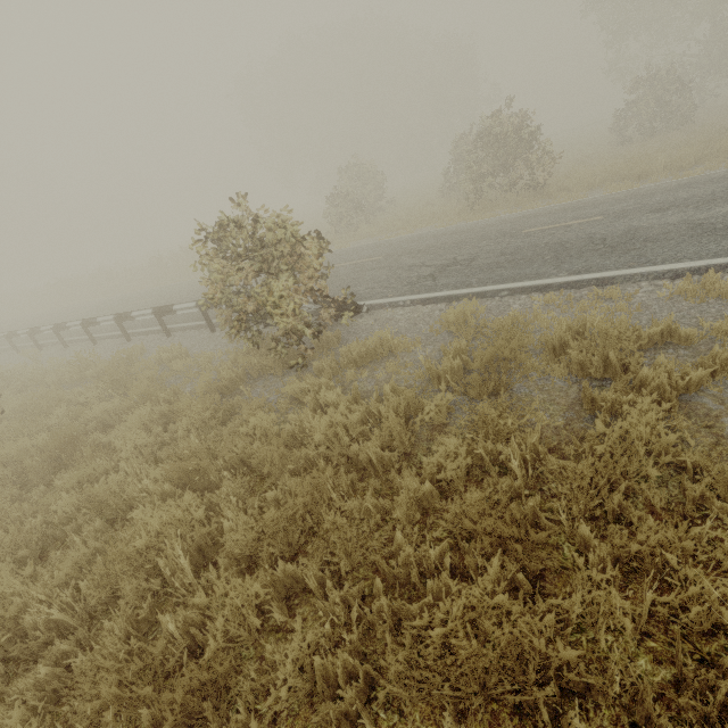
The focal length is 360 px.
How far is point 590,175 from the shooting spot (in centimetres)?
1446

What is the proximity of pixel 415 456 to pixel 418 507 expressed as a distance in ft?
2.48

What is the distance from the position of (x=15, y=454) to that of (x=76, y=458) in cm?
99

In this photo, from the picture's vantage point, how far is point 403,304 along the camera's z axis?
7781mm

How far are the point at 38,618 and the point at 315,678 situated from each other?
2.37 m

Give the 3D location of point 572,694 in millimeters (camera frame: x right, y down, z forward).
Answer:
(1208, 1913, 2107)

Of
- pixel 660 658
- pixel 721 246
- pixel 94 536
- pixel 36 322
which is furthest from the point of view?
pixel 36 322

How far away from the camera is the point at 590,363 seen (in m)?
4.14

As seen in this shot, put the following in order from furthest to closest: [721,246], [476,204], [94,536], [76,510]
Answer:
[476,204] → [721,246] → [76,510] → [94,536]

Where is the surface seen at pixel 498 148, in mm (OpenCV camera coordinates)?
(5242, -8383, 14156)

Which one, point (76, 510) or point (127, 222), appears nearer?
point (76, 510)

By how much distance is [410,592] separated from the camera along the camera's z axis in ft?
9.36

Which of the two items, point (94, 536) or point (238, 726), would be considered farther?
point (94, 536)

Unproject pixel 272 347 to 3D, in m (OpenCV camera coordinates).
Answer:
(-1.50, -0.27, 5.96)

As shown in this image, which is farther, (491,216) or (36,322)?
(36,322)

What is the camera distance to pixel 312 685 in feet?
8.05

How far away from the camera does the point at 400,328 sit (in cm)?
693

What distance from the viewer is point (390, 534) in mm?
3207

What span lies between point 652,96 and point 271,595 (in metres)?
26.7
